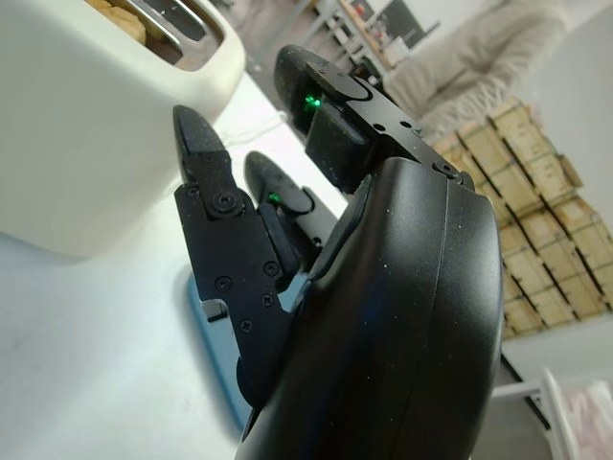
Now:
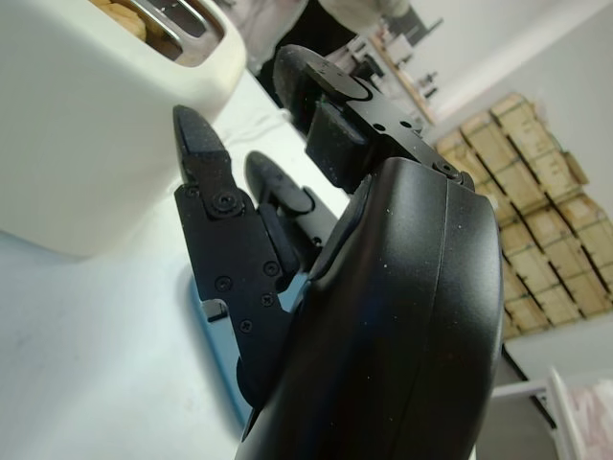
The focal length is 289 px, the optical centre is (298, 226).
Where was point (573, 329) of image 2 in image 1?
[567, 330]
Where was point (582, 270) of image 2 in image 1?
[576, 272]
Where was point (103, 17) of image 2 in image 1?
[104, 21]
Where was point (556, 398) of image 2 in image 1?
[550, 399]
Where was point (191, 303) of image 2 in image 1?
[188, 304]
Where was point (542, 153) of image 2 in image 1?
[537, 156]
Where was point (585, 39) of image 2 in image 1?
[581, 43]
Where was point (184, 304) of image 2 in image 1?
[181, 305]
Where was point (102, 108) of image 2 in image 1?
[101, 111]
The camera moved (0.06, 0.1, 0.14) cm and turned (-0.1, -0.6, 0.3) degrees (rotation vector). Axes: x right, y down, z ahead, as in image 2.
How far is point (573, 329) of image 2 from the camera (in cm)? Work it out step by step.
In image 1: (567, 330)
Lens distortion: too large to triangulate
Depth by eye ≈ 262.4 cm
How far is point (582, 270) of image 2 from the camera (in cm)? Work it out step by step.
In image 1: (576, 272)
Lens distortion: too large to triangulate
Depth by eye ≈ 240.3 cm
